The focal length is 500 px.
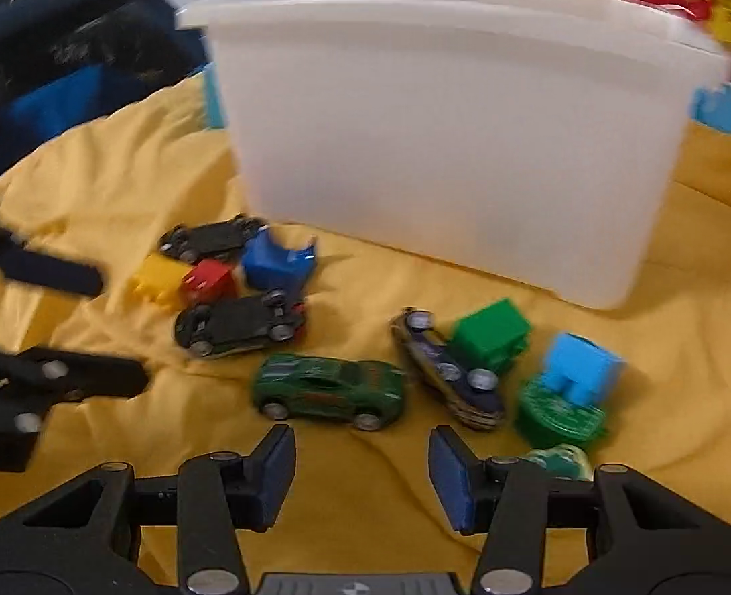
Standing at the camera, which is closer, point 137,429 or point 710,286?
point 137,429

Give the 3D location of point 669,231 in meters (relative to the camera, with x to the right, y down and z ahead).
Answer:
(0.205, -0.047, 0.292)

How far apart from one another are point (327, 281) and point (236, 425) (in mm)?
98

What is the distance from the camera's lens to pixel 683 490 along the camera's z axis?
0.531ft

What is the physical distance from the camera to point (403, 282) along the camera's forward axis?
26.1cm

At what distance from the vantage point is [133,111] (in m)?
0.414

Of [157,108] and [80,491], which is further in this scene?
[157,108]

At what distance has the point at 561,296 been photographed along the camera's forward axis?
0.787 feet

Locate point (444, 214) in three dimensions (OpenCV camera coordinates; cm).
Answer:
(3.9, -4.1, 24.2)

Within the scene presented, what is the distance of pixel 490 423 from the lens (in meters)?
0.187

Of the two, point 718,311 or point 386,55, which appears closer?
point 386,55

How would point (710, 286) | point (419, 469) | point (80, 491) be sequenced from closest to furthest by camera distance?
point (80, 491) → point (419, 469) → point (710, 286)

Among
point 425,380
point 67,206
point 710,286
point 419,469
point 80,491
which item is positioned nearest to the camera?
point 80,491

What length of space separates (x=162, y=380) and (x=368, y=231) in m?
0.134

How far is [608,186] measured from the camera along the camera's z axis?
0.190 metres

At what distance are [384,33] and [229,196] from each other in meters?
0.172

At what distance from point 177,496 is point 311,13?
0.192 m

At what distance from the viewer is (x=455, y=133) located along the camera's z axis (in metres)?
0.209

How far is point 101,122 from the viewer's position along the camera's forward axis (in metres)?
0.406

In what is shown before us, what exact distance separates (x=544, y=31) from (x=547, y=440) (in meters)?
0.152

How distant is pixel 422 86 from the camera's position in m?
0.200

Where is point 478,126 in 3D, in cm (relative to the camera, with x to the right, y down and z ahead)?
(4.8, -7.3, 20.1)

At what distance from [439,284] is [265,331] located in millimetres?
95
